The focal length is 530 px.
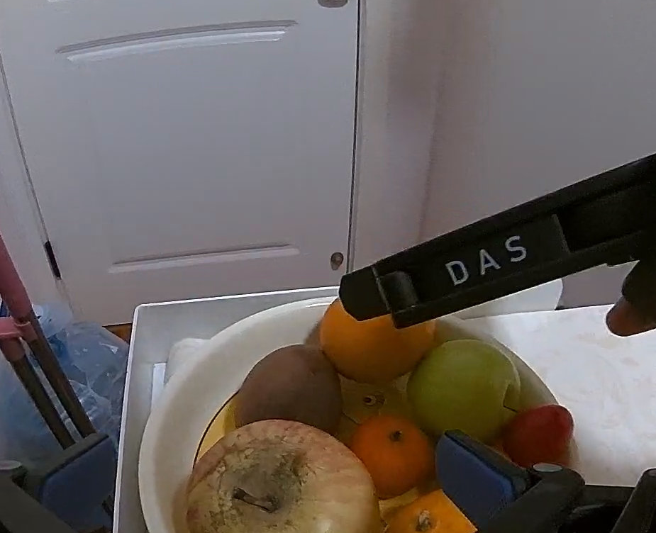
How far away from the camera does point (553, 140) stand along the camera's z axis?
761 mm

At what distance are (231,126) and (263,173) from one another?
0.140 metres

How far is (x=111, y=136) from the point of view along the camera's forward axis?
3.497 feet

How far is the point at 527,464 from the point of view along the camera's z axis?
214 mm

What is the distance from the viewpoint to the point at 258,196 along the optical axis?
123.7 centimetres

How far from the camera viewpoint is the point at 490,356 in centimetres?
23.9

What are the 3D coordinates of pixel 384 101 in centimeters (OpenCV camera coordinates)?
(13.0, -37.4, 115.3)

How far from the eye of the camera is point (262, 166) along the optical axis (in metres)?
1.189

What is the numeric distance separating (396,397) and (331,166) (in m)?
1.021

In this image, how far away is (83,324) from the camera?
0.811 meters

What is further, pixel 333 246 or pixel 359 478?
pixel 333 246

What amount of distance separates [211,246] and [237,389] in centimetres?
105.8

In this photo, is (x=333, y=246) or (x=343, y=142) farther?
(x=333, y=246)

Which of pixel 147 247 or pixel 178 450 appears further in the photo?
pixel 147 247

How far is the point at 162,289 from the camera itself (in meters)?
1.341

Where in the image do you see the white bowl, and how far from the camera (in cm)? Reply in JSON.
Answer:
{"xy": [169, 414], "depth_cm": 22.7}

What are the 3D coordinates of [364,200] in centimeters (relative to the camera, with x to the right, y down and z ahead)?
(9.0, -16.2, 130.2)

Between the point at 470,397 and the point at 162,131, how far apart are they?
3.354 ft
